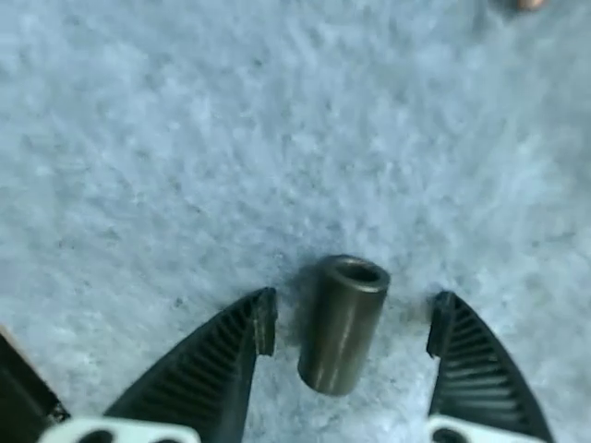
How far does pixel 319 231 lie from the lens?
4.32 inches

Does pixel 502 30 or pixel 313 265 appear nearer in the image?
pixel 502 30

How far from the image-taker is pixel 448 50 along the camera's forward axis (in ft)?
0.31

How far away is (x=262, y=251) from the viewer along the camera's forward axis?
11.2 cm

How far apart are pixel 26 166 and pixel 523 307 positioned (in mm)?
136

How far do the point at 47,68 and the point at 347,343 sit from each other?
98 millimetres

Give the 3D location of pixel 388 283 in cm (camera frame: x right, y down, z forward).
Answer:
(2.1, 1.6, 10.6)

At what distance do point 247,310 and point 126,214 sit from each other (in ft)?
0.13

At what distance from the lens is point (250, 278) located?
0.376 feet

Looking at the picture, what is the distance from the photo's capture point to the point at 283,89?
98 millimetres

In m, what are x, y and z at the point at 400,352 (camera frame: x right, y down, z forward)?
(0.028, 0.038, 0.123)

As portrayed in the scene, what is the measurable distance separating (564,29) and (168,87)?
0.09 m

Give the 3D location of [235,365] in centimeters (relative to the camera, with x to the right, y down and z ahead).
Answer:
(-1.6, 3.2, 9.2)

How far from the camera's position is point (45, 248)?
0.367ft

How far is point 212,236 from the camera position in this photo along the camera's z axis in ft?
0.36

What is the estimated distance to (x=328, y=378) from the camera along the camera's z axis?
0.366 ft

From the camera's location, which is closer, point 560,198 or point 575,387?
point 560,198

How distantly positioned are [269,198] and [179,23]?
1.76 inches

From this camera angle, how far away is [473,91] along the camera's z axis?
9.7 cm

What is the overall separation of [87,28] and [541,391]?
15.7cm

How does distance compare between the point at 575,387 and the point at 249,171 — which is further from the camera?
the point at 575,387
